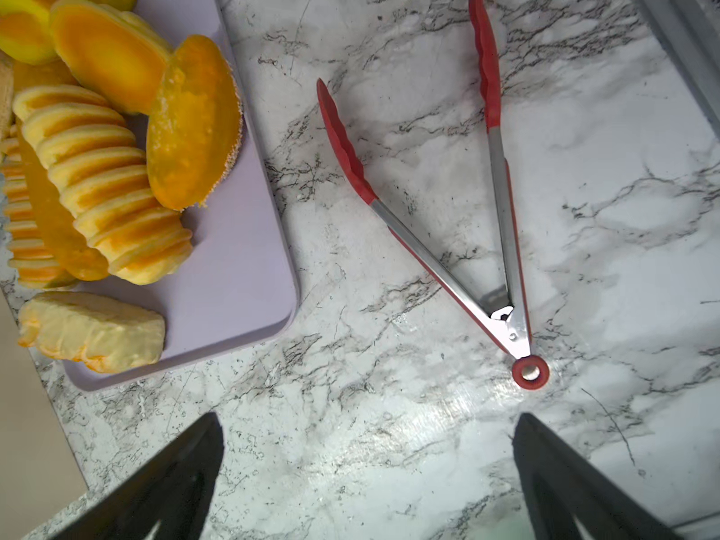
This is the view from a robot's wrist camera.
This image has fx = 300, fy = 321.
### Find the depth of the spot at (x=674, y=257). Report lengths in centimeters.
Roughly 18.8 cm from the viewpoint.

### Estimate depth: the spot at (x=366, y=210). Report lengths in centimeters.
About 23.9 cm.

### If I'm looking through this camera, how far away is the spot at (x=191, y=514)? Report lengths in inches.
The depth is 3.4 in.

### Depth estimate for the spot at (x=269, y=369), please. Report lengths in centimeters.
27.0 cm or so.

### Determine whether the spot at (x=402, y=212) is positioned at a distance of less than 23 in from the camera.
Yep.

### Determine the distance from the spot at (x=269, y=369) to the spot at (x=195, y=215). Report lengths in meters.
Straight line: 0.144 m.

